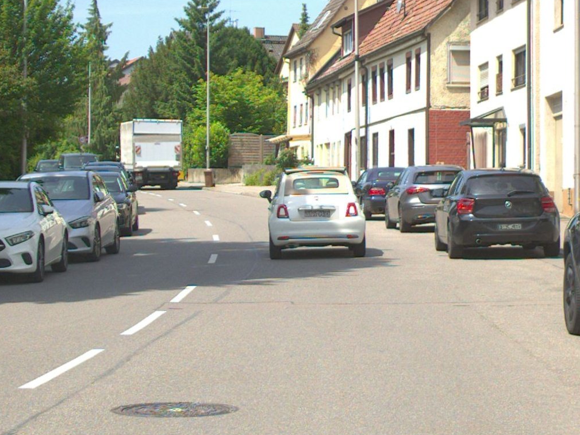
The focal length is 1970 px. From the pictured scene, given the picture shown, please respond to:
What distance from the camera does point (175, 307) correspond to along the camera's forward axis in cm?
2272

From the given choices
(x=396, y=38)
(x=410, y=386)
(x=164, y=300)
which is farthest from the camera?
(x=396, y=38)

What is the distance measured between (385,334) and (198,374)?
4.04 m

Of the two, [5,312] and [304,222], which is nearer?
[5,312]

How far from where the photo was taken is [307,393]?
45.2 ft

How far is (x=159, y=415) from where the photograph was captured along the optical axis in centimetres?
1257

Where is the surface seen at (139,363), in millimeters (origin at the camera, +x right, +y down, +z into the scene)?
(-1211, 1167, 15918)

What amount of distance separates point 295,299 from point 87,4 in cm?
3921

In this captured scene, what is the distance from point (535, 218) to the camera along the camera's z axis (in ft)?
101

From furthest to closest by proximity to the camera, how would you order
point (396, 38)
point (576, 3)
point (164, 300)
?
point (396, 38) → point (576, 3) → point (164, 300)

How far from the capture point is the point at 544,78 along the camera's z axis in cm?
5128

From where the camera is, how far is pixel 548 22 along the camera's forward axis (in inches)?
2007

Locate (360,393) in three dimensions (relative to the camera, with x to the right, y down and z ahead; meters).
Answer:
(0.49, 1.22, 13.75)

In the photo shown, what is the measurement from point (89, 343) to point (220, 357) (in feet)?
6.08

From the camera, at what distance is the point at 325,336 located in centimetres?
1862

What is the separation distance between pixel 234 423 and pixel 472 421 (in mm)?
1484

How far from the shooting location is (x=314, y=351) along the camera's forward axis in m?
17.0

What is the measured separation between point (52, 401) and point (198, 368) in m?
2.58

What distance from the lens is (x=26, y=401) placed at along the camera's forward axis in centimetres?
1326

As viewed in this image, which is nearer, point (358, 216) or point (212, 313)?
point (212, 313)

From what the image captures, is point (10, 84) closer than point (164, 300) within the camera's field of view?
No

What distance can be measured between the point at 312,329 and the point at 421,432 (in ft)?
25.2

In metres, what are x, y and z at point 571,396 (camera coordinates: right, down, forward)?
(1.97, 1.25, 13.78)
